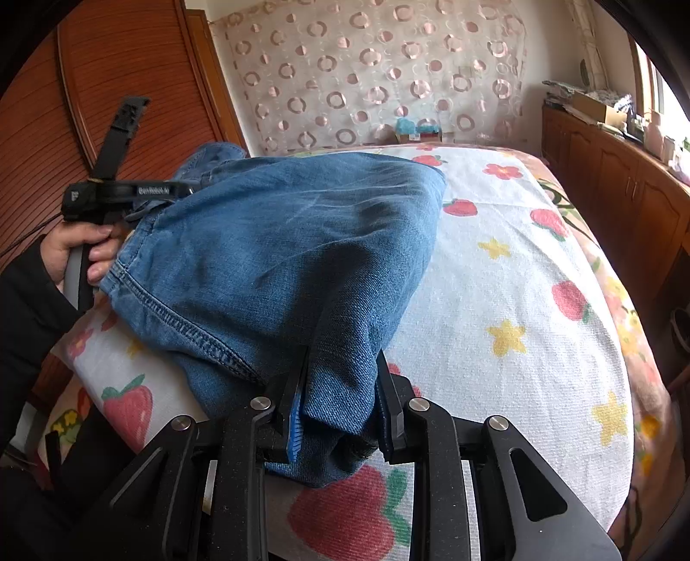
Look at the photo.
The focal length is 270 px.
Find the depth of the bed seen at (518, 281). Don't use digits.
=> fifteen centimetres
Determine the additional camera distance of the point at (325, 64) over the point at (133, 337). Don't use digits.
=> one hundred thirty centimetres
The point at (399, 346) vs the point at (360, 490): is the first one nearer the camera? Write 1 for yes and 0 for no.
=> 0
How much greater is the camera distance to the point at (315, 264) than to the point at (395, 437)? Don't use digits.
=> eight centimetres
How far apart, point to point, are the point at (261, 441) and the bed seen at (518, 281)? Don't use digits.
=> eighteen centimetres
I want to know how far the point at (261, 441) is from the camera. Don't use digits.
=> seven centimetres
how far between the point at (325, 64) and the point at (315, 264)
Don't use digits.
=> two hundred fourteen centimetres
